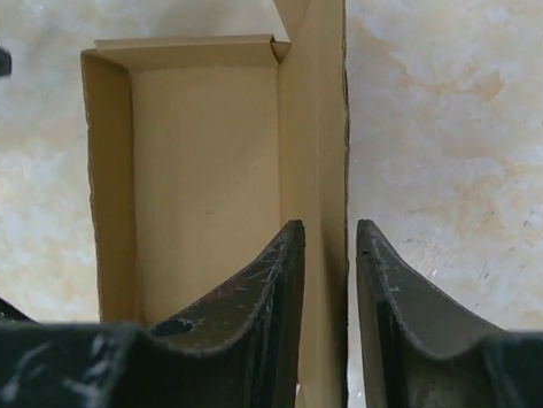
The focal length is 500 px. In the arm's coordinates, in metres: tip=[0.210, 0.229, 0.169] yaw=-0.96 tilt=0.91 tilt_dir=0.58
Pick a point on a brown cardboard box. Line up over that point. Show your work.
Brown cardboard box: pixel (216, 110)
Spot straight below the gripper: (330, 228)
Error right in the image ~ -0.065 m
Error up in the image ~ 0.055 m
Image right, in the arm's axes = (cos(yaw), sin(yaw)) = (cos(-0.96), sin(-0.96)) = (0.574, -0.819)
Image up, in the arm's axes = (-sin(yaw), cos(yaw)) = (0.819, 0.574)
Move = error right * image right + error up * image up = -0.065 * (0.574, -0.819) + 0.055 * (0.819, 0.574) = (0.008, 0.085) m
Target = tip + move = (0.210, 0.229) + (0.008, 0.085) = (0.218, 0.314) m
Length of the move = sqrt(0.008**2 + 0.085**2) = 0.085 m
Lined up before moving (within 0.02 m)? 0.085 >= 0.02, so no
